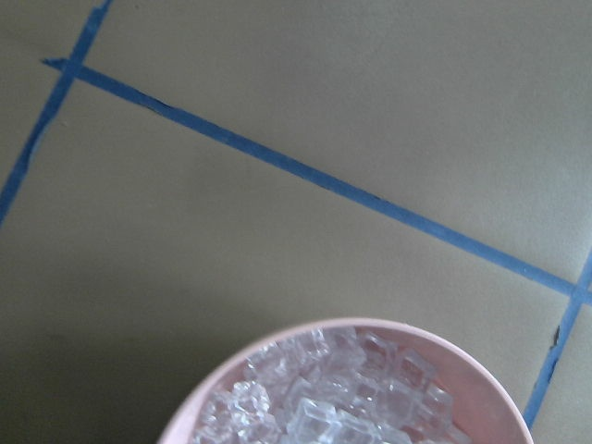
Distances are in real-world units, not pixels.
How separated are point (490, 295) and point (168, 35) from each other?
0.299 meters

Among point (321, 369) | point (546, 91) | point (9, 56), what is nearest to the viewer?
point (321, 369)

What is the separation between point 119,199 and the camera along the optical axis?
295mm

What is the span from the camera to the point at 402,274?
31.2cm

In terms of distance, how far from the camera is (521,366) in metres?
0.319

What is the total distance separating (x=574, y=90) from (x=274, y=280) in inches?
10.64

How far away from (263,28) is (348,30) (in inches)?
2.43

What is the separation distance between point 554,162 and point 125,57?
0.323 metres

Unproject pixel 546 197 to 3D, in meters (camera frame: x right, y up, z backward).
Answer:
(0.188, 0.018, -0.323)

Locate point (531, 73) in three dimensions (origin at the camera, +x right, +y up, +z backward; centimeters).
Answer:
(17.7, 11.1, -32.3)

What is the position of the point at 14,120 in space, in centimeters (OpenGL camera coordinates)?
(-19.2, 6.8, -28.9)

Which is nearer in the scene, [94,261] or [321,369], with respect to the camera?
[321,369]

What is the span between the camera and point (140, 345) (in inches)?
11.63

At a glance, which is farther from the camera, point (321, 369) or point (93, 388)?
point (93, 388)

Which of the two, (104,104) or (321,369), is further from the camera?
(104,104)

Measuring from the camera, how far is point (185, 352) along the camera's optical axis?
0.977 ft

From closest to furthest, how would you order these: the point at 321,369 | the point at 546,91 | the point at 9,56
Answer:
1. the point at 321,369
2. the point at 9,56
3. the point at 546,91

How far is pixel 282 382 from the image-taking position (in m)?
0.256

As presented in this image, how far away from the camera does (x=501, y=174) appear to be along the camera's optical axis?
32.0cm

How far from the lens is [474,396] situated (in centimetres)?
24.5

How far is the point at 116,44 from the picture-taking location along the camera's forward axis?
29.6cm

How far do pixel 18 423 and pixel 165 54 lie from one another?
0.271 meters

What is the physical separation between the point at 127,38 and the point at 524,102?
0.292 m
